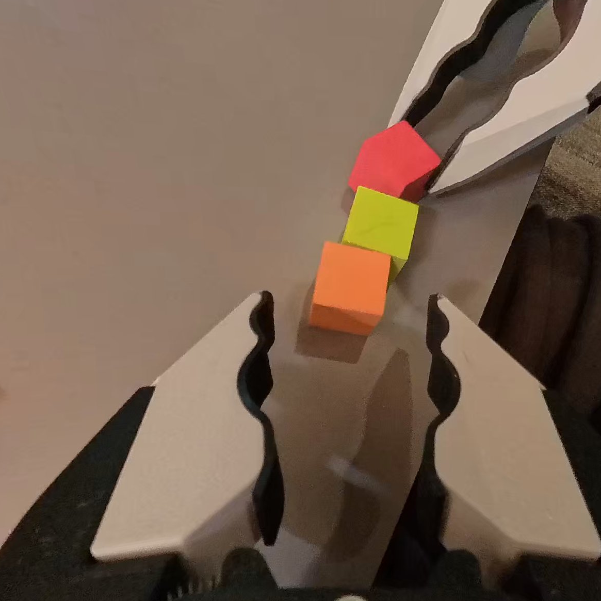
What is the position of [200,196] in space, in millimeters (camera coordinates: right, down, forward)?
(-38, -42, 189)

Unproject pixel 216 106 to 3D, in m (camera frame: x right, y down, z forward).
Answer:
(-0.034, -0.086, 0.206)

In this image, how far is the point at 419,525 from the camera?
0.147 meters

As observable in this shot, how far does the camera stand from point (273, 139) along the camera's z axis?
20.2cm

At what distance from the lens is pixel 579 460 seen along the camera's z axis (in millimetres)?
66

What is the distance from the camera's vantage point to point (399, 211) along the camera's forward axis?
0.531 ft

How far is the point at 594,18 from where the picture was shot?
0.455 ft

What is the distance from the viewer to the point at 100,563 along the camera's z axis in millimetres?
62

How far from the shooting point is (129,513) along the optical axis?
68 mm

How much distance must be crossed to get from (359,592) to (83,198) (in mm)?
180

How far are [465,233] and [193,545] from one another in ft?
0.572

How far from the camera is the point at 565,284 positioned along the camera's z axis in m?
0.217

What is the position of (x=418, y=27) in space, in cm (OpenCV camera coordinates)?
(6.9, -14.7, 23.6)

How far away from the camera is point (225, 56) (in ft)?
0.713

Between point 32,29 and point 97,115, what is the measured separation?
51 mm
